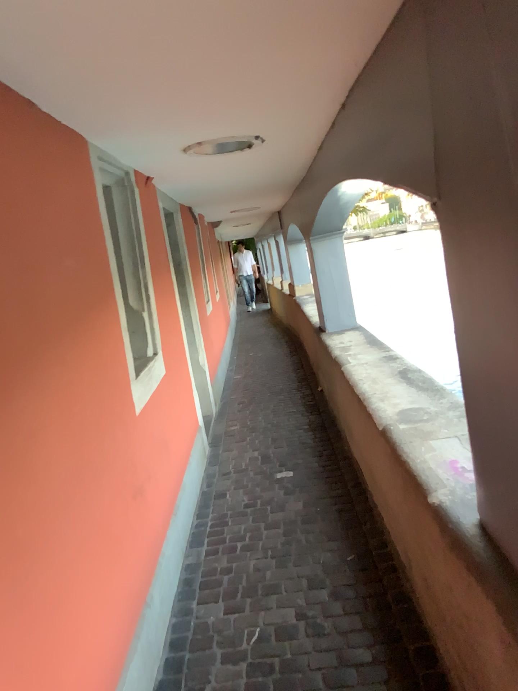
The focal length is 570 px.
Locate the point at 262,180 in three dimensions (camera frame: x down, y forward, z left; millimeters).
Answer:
(-1089, 3971, -27)

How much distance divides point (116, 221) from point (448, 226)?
1.85 meters

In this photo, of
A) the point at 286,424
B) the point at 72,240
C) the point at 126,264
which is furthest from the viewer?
the point at 286,424

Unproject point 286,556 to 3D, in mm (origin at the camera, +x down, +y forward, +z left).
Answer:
(1017, 2670, -132)

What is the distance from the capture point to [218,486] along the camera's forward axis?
12.0ft

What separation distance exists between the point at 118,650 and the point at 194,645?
50 cm

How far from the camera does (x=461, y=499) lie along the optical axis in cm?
168

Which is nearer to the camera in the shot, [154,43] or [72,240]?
[154,43]

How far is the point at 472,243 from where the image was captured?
1219 millimetres

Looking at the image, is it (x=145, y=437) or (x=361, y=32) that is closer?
(x=361, y=32)

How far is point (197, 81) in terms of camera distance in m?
1.74

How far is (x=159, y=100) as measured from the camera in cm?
185

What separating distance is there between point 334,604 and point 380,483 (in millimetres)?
559

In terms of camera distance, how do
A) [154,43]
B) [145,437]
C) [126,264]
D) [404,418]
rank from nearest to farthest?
[154,43] → [404,418] → [145,437] → [126,264]

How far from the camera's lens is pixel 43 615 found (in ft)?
4.30

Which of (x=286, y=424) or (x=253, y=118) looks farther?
(x=286, y=424)

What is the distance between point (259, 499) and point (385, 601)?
1.23 m

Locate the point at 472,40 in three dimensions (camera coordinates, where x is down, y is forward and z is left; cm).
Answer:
(-54, 104, -39)

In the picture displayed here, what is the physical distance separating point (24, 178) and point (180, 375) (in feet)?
7.39

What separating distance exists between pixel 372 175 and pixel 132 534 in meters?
1.55

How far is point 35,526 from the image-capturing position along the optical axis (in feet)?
4.39

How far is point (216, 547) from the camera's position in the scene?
9.39 ft

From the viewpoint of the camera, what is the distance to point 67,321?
1785mm
